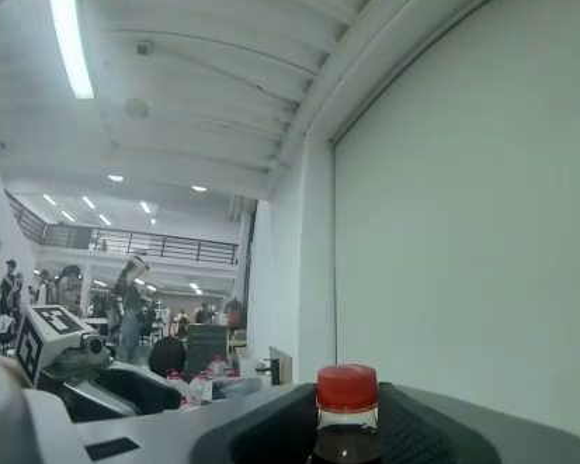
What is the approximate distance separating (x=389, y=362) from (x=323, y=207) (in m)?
1.017

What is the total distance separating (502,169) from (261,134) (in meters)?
2.003

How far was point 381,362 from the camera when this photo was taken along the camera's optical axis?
72.0 centimetres

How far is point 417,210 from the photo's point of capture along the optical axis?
2.374 feet

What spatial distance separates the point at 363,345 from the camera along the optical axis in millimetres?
858

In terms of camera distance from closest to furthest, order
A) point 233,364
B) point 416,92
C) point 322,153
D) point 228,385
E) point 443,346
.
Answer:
point 443,346
point 416,92
point 228,385
point 322,153
point 233,364

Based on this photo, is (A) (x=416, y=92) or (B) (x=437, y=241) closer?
(B) (x=437, y=241)

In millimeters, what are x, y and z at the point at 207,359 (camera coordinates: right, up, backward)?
(-999, -1350, -2126)

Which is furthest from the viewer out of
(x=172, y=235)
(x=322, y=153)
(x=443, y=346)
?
(x=172, y=235)

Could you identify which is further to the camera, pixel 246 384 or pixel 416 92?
pixel 246 384

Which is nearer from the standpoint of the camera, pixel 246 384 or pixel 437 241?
pixel 437 241

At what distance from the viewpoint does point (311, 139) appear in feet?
5.281

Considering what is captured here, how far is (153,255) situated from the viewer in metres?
6.346

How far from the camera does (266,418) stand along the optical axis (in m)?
0.061

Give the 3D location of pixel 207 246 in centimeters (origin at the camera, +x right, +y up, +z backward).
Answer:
(-260.3, -40.1, -678.2)

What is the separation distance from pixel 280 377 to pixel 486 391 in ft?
3.814

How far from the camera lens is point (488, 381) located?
0.307m

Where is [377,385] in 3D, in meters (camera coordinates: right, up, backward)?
(0.039, -0.075, -0.079)

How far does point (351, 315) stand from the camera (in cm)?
99.6

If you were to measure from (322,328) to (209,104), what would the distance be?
196.9cm

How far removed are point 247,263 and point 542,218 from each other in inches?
241.87

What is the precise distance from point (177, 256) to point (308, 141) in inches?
243.64

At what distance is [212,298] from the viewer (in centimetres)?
644.8
